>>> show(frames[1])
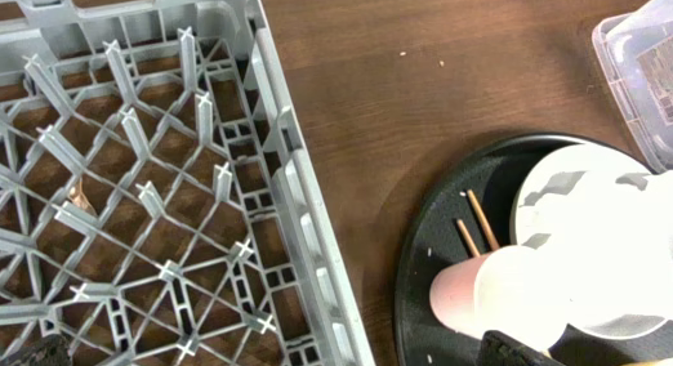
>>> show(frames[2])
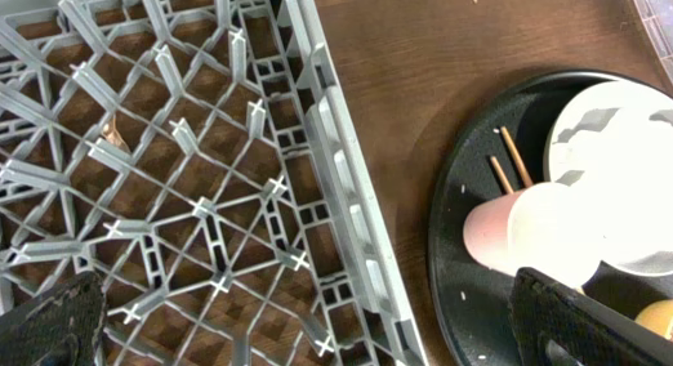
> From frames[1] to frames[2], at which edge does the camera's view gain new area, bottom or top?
bottom
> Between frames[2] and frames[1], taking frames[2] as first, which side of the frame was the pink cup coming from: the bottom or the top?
the top
